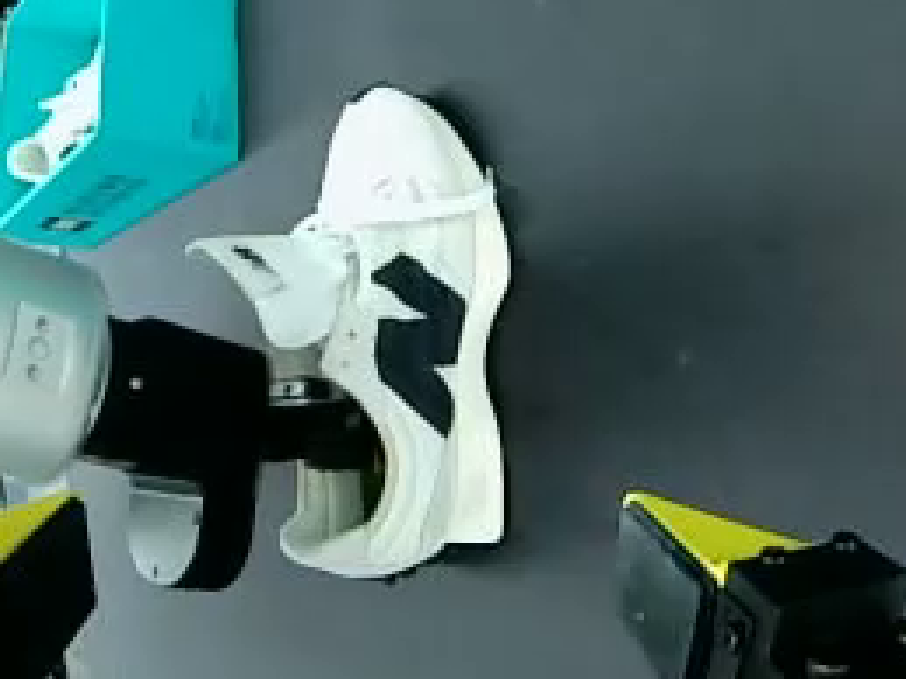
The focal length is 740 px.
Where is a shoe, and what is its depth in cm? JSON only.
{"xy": [397, 267], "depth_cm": 40.2}
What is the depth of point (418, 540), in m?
0.374
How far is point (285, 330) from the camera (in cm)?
36.1
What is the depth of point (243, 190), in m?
0.639
